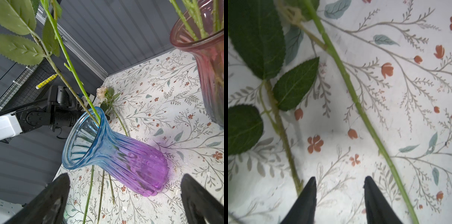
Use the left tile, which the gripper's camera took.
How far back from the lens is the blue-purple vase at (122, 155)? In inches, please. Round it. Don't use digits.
nine inches
